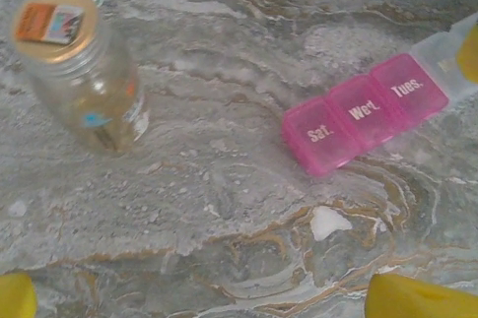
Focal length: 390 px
From the camera's view, the hand is located, with respect to the amber vial seen at column 86, row 82, on the right.
Carrying the amber vial seen at column 86, row 82 to the pill case seen at column 366, row 111 means a horizontal move to the right in the frame.
